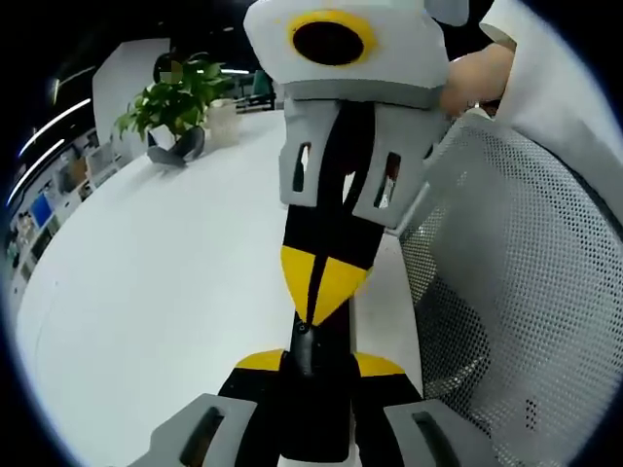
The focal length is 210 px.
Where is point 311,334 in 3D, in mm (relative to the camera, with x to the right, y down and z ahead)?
(-7, 50, 117)

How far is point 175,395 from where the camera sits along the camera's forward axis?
8.9 centimetres

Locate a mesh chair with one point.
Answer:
(526, 292)

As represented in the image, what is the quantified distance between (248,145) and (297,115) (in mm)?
464

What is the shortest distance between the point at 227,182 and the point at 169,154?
0.716ft

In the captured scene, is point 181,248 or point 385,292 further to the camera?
point 181,248

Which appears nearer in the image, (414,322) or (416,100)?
(416,100)

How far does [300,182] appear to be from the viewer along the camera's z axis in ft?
0.347

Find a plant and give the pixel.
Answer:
[173,98]

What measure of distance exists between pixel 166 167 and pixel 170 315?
449 mm

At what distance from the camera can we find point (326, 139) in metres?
0.091

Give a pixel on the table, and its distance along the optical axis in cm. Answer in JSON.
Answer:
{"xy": [165, 282], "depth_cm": 15.9}

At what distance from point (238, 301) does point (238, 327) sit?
2.3cm

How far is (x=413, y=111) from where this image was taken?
0.235 ft

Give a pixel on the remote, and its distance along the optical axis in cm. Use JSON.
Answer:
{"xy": [313, 389], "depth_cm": 9.3}

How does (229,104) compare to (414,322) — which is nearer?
(414,322)

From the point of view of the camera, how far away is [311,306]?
11.8 centimetres

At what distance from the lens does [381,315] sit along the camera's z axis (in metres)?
0.144

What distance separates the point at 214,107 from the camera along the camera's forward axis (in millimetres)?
374

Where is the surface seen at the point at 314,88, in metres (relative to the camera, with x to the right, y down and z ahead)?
(-0.003, -0.078, 0.076)

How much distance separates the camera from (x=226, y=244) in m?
0.198
